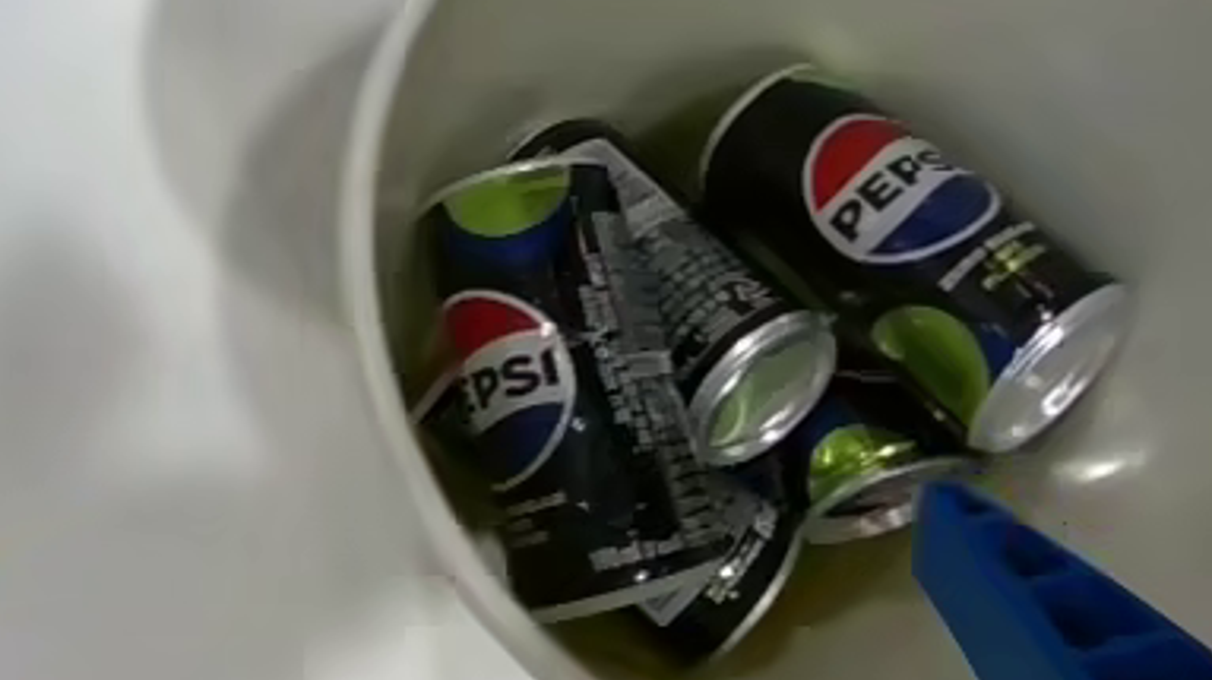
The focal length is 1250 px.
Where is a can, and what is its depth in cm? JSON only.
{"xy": [938, 273], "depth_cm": 30.2}
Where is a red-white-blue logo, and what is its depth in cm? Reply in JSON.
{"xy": [865, 188], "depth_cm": 31.7}
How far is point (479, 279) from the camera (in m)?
0.297
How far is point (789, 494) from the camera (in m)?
0.344
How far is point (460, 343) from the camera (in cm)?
29.5
